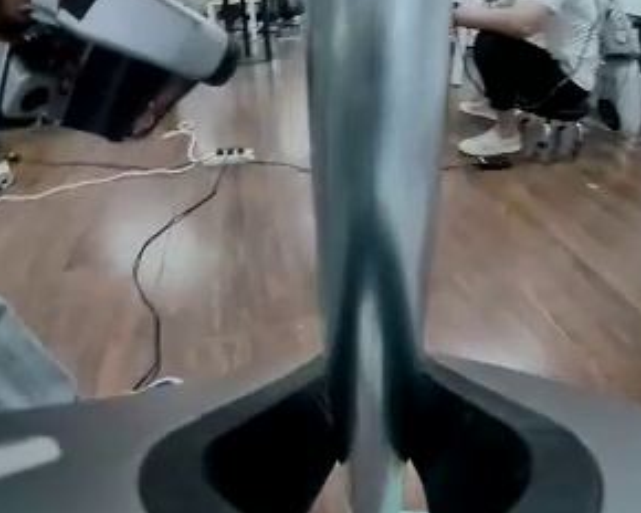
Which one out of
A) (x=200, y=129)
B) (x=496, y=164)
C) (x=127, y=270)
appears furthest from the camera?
(x=200, y=129)

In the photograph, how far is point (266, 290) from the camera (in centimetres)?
76.1

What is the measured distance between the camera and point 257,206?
3.339 feet

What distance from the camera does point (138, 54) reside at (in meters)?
0.120

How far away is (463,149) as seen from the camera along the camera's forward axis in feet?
3.863

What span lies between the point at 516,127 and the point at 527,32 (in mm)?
396

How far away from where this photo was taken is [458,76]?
6.349 feet

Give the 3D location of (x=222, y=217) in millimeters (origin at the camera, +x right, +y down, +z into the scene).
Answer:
(-291, -108, 981)

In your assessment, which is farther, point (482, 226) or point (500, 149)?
point (500, 149)

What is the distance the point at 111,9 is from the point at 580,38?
4.518ft

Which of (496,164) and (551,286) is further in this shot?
(496,164)

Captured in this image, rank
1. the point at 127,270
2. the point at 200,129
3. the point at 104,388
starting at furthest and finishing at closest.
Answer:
the point at 200,129 > the point at 127,270 > the point at 104,388

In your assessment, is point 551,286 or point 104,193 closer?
point 551,286

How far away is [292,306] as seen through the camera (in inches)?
28.42

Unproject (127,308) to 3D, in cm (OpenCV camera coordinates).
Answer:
(-43.6, 12.6, 73.3)

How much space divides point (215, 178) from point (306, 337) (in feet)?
2.471

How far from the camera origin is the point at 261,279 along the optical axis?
0.787 metres

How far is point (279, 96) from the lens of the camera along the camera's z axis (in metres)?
1.930

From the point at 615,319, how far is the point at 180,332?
35.71 inches

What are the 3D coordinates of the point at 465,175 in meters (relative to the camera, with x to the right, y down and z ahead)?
(0.494, -0.270, 1.046)

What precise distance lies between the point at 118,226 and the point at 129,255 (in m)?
0.165

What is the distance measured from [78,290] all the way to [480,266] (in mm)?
975

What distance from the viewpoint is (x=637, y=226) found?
2.395 feet
